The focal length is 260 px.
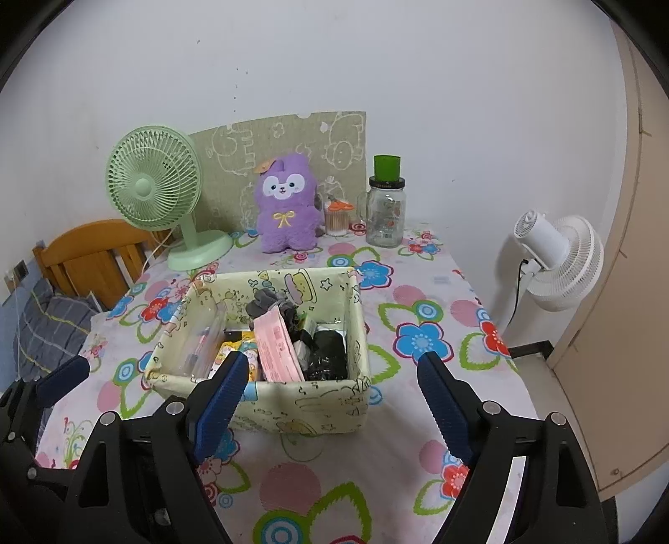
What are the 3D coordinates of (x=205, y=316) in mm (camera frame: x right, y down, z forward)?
(-156, 37, 288)

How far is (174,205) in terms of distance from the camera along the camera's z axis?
39.4 centimetres

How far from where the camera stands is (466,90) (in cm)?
42.5

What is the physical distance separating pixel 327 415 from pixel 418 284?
293 millimetres

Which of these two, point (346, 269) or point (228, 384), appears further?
point (346, 269)

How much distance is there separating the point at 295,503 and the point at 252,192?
0.628m

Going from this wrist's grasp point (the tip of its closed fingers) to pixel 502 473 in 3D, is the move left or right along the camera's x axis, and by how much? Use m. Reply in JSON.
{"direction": "right", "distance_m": 0.042}

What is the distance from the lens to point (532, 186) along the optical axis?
55.6cm

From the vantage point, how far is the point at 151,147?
12.42 inches

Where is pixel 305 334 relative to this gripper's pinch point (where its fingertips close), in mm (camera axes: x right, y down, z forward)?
(-31, 15, 144)

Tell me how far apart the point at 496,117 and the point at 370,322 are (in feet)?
2.036

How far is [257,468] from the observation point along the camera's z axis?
19.7 cm

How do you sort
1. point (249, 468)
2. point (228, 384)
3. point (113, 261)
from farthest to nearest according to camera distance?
point (113, 261)
point (249, 468)
point (228, 384)

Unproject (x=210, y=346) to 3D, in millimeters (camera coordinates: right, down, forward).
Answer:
(-128, 63, 245)

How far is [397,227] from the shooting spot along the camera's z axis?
1.636 feet

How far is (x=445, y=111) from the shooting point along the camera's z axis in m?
0.467

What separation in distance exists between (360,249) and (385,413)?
1.154 feet

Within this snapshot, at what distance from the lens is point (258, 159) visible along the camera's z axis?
54.5 cm

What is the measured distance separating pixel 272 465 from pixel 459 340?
10.80 inches

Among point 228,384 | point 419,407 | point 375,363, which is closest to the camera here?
point 228,384

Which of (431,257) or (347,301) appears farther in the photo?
(431,257)

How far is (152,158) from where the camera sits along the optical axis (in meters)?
0.326

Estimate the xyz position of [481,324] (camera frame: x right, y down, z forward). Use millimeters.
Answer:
(220, 56, 333)

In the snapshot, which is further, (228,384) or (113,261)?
(113,261)

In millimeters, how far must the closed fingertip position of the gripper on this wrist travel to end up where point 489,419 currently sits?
83

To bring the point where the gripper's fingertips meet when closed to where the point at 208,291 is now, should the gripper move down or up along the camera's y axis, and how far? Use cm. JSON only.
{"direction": "up", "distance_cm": 3.1}

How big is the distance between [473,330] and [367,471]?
0.239 m
